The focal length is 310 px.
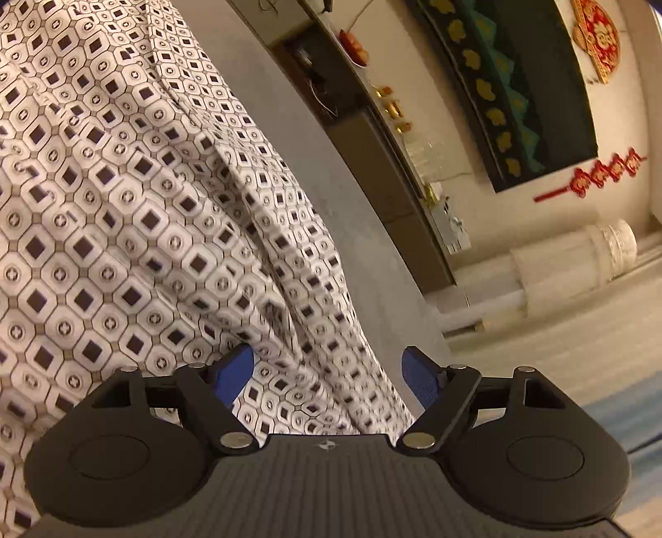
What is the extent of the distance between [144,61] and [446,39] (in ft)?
5.02

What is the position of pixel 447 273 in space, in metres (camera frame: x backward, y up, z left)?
(-1.714, 0.031, -0.710)

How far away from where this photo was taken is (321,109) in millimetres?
1252

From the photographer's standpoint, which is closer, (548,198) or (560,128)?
(560,128)

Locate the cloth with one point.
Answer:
(123,206)

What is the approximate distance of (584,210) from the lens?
5.107 feet

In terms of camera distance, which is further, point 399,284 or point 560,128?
point 560,128

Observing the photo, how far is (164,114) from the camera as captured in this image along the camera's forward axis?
130 millimetres

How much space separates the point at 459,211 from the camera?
5.917ft

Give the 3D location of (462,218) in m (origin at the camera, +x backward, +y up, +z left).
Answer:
(-1.834, 0.383, -0.878)

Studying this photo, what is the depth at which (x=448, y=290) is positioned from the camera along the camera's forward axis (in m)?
1.86

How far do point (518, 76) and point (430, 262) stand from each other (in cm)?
116.0

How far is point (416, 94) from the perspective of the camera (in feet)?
4.51

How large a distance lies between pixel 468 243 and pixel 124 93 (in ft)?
6.71

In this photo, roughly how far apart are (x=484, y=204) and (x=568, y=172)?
64.6cm

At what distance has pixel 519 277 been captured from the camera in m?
1.62

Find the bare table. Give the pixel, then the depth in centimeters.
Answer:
[331, 174], 33.1 centimeters

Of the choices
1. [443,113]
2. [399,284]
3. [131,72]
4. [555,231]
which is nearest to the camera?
[131,72]

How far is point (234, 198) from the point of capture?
169 millimetres
